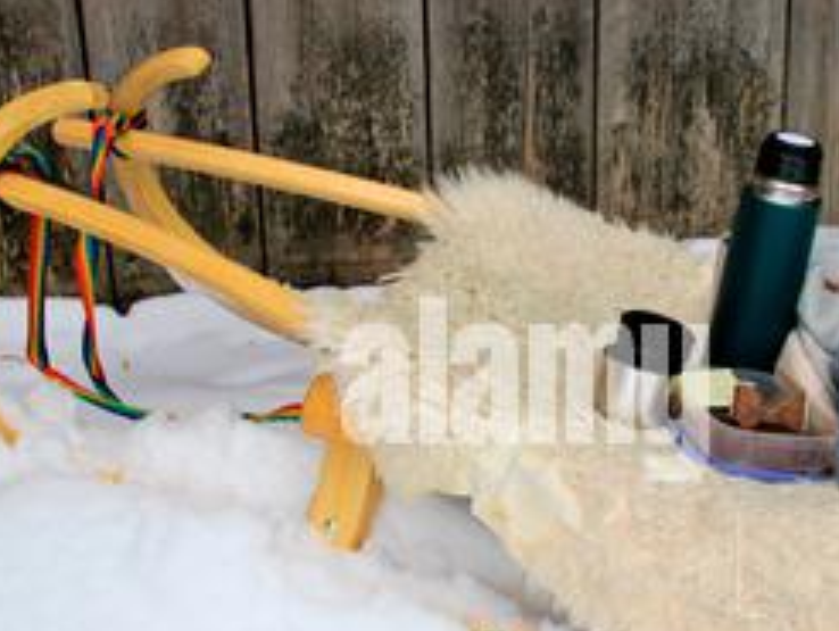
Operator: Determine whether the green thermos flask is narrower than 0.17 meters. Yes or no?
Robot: yes
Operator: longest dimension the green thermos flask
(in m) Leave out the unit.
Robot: 0.27
